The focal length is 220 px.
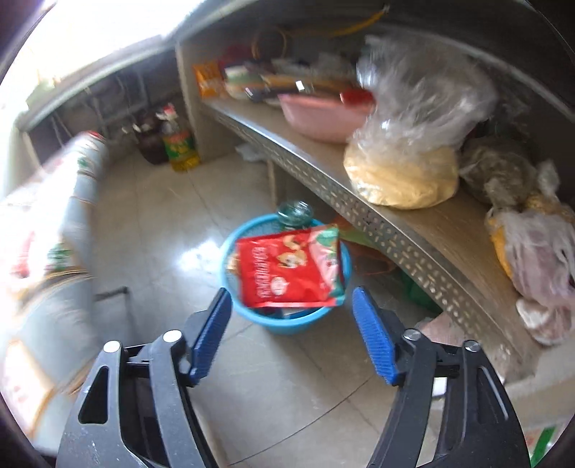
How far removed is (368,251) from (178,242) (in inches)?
24.39

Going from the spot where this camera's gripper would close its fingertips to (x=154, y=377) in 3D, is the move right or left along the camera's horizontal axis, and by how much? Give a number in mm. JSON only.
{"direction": "left", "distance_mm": 43}

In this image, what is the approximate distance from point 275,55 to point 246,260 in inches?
38.41

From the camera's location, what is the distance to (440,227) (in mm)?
262

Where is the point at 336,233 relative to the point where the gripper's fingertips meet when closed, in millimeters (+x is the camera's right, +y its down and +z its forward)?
(67, -41, 217)

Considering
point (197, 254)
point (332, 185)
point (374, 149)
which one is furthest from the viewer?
point (197, 254)

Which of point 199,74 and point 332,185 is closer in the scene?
point 332,185

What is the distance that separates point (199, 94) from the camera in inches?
30.06

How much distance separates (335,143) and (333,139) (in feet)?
0.046

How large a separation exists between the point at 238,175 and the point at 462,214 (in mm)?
870

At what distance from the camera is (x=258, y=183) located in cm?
90.1

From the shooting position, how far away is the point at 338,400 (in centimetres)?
40.6

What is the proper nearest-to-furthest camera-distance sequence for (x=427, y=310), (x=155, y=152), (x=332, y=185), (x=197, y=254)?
(x=332, y=185)
(x=427, y=310)
(x=197, y=254)
(x=155, y=152)

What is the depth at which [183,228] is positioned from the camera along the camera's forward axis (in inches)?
29.43

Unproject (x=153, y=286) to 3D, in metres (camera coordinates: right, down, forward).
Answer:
(-0.449, 0.159, 0.591)

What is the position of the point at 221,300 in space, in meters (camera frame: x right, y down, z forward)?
(-0.034, 0.029, 0.096)

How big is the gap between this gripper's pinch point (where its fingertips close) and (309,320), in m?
0.225

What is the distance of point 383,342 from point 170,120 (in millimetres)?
1103

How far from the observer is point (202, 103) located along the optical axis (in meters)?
0.702

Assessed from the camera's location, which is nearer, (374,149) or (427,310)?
(374,149)

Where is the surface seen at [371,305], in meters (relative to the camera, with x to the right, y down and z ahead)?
(0.035, 0.032, 0.094)

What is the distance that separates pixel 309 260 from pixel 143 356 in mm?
321

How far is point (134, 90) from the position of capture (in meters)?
0.848

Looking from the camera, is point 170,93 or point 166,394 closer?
point 166,394

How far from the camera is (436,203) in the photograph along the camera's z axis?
287 millimetres

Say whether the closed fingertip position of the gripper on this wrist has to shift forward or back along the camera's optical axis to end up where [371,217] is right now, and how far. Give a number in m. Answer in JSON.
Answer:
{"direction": "forward", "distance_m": 0.166}

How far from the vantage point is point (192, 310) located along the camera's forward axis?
0.552 metres
